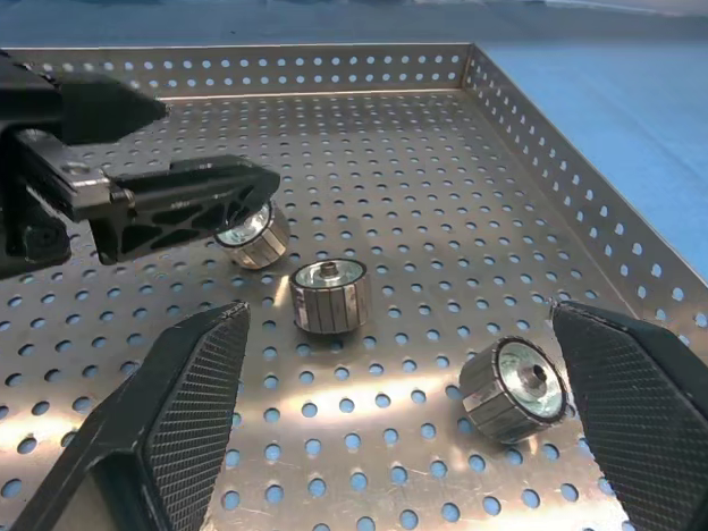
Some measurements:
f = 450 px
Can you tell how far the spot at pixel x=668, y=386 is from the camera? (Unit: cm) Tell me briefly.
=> Maybe 6.6 centimetres.
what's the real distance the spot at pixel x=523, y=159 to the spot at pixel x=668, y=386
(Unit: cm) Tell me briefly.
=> Around 29.2 centimetres.
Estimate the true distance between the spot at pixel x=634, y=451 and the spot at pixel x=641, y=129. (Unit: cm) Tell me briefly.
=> Around 42.2 centimetres, point to point.
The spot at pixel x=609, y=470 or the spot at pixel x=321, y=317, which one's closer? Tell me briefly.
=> The nearer one is the spot at pixel x=609, y=470.
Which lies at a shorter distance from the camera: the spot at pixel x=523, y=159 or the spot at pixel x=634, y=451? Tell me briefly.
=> The spot at pixel x=634, y=451 is in front.
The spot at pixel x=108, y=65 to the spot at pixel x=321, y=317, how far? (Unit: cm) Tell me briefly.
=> About 31.0 centimetres, straight-line.
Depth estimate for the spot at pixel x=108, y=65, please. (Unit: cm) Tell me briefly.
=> It's 36.1 centimetres away.
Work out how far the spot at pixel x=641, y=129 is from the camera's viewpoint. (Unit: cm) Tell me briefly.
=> 40.4 centimetres.
